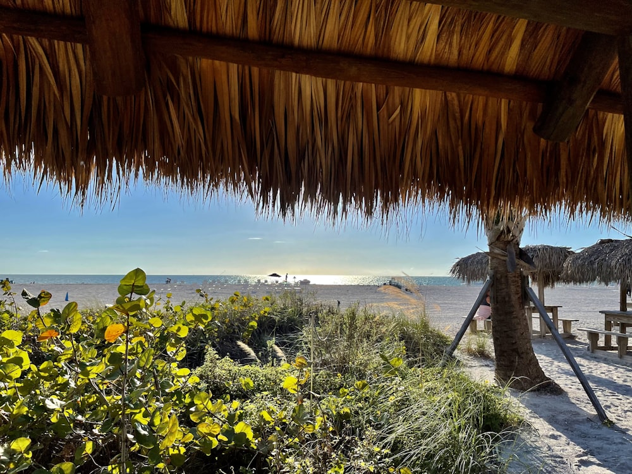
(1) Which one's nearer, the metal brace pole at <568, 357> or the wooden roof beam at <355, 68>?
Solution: The wooden roof beam
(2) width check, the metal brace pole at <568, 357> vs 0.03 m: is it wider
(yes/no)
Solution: Yes
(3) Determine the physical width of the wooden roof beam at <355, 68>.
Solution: 0.1 m
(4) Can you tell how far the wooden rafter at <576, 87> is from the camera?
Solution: 2.2 m
